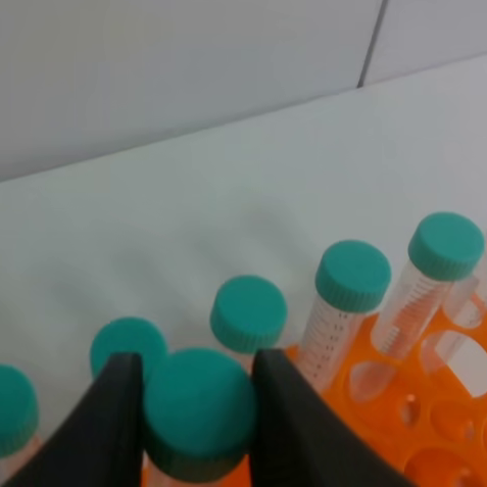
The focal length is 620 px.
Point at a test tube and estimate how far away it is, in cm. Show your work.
Location: (200, 409)
Edge pixels: (146, 415), (255, 415)
Apparent size = 255 − 146 = 109 px
Actual size ≈ 1.8 cm
Depth = focal length × actual size ÷ apparent size = 620 × 1.8 ÷ 109 = 10.2 cm
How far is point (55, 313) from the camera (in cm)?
30.7
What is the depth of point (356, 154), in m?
0.406
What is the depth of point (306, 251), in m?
0.343
